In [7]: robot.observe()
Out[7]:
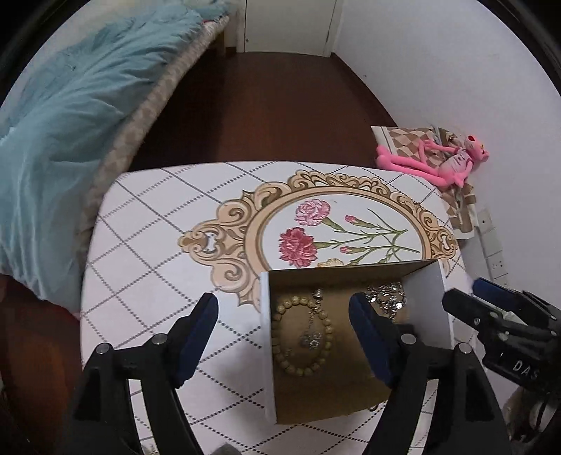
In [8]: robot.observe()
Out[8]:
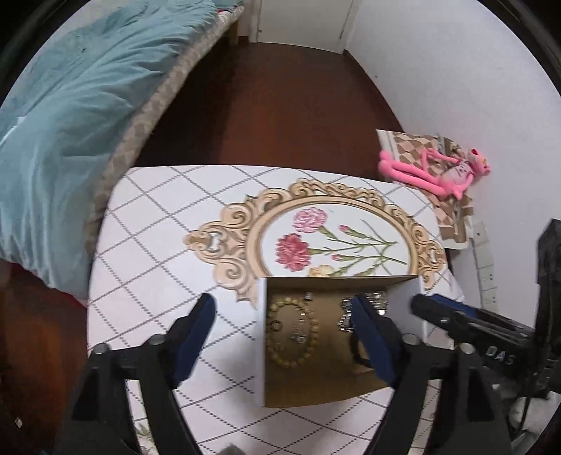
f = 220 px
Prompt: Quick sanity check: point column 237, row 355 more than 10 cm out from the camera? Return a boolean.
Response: true

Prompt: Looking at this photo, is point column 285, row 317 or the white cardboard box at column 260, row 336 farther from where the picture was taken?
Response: point column 285, row 317

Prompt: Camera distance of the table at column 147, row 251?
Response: about 24.0 cm

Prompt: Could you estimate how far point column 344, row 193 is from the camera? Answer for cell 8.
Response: about 31.1 cm

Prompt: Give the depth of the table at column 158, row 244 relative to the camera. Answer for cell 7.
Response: about 22.5 cm

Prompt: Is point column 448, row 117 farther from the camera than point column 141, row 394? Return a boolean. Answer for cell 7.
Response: true

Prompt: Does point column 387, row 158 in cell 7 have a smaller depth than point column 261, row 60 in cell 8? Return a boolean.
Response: true

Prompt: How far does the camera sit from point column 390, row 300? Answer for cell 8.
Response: about 25.1 cm

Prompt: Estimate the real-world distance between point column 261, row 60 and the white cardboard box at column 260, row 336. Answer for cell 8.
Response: about 181.8 cm

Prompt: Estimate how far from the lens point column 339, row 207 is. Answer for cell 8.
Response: about 30.2 cm

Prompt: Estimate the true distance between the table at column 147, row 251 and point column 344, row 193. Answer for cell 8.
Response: about 29.1 cm

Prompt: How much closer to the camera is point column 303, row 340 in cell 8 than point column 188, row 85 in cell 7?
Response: 89.8 cm

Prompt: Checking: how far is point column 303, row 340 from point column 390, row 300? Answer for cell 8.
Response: about 12.6 cm

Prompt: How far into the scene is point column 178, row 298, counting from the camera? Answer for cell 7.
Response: about 20.5 cm

